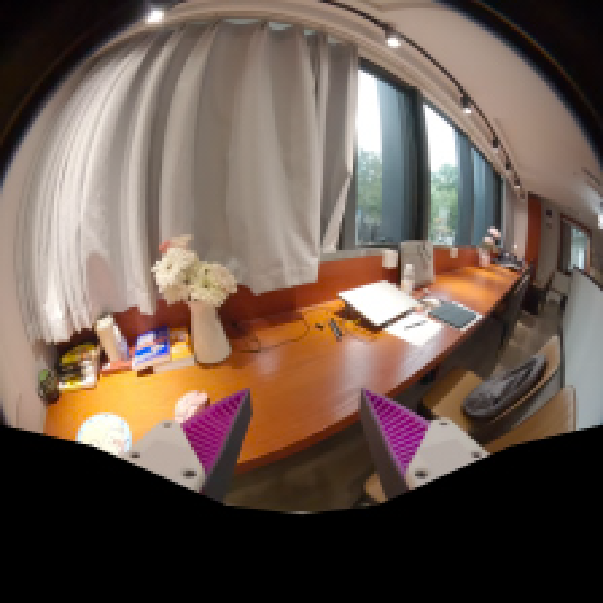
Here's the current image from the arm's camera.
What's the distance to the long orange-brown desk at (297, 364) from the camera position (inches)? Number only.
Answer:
27.8
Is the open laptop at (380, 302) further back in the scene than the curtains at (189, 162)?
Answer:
Yes
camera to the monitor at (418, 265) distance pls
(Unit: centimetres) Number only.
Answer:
131.8
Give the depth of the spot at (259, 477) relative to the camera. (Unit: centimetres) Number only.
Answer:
94.9
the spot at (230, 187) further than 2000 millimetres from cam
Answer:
No
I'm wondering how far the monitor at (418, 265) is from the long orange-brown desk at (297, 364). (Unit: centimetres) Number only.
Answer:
104.0
